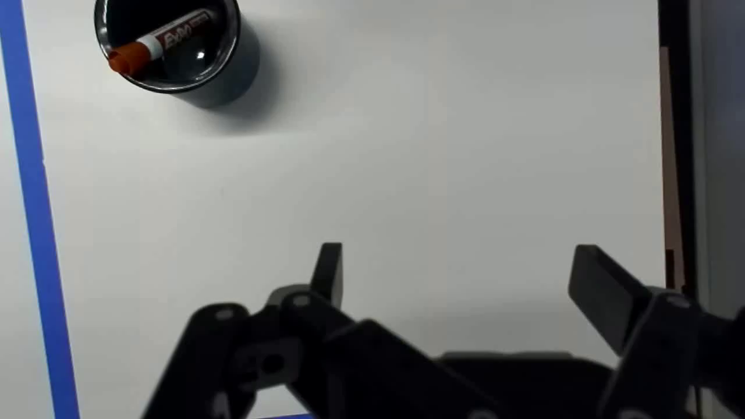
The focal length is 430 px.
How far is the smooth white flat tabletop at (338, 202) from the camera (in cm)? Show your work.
Real size ~ 59.9 cm
Edges: (52, 210), (660, 195)
Apparent size = sqrt((660 - 52)**2 + (210 - 195)**2) = 608 px
Depth = focal length * real size / apparent size = 430 * 59.9 / 608 = 42.4 cm
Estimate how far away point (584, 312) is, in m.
0.150
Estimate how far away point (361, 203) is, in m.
0.422
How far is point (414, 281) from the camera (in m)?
0.431
